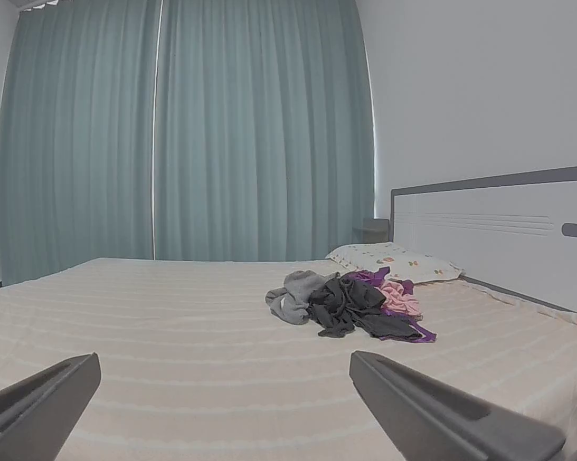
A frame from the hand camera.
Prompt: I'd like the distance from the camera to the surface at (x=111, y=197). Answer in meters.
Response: 1.791m

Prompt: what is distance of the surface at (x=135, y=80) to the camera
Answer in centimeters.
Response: 175.5cm

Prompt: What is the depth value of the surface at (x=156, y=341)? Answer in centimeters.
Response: 57.4cm

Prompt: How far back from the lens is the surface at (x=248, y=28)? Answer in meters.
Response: 1.889m

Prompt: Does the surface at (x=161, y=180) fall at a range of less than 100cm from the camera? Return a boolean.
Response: False

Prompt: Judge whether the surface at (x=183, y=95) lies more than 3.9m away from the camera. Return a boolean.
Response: False

